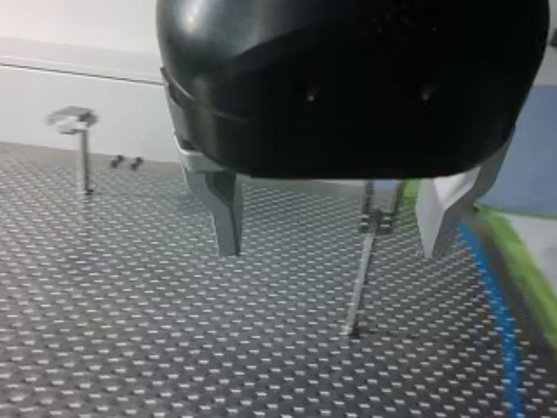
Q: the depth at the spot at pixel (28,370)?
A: About 40.1cm.
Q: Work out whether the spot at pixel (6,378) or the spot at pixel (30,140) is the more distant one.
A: The spot at pixel (30,140).
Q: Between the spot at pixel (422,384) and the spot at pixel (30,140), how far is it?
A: About 120.5cm.
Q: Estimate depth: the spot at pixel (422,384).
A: About 43.5cm.
